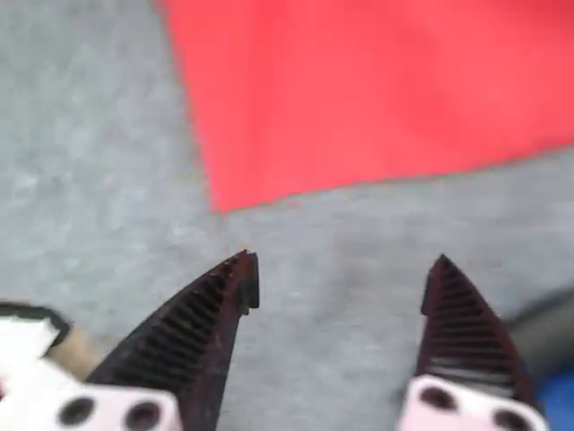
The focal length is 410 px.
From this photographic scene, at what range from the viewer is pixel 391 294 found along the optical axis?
192 mm

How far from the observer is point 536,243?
0.181 m

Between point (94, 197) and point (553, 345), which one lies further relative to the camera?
point (553, 345)

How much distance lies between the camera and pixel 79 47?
0.144 m

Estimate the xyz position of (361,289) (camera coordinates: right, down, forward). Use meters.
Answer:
(0.037, 0.037, 0.190)

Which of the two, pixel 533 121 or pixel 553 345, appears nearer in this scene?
pixel 533 121

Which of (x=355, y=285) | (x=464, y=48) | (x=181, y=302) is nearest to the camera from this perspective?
(x=181, y=302)

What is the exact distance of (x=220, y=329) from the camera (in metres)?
0.099

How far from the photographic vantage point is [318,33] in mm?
143

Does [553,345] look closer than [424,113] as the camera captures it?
No

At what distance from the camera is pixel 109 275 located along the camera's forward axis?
0.185 metres

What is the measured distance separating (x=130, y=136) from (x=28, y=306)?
0.100 m

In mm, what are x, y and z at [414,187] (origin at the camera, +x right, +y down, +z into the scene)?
(55, -10, 169)

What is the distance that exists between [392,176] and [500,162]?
43 mm

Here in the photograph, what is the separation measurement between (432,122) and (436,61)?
22 millimetres

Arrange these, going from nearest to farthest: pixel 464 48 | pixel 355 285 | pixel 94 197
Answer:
pixel 464 48, pixel 94 197, pixel 355 285

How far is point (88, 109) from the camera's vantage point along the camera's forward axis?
0.504 ft

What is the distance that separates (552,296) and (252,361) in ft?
0.487

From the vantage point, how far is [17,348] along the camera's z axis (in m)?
0.182

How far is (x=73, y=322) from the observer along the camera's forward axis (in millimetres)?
196

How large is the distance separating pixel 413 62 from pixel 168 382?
0.427 ft

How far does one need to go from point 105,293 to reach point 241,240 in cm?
6.9

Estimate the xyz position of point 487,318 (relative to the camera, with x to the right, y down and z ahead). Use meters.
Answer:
(0.048, 0.025, 0.096)
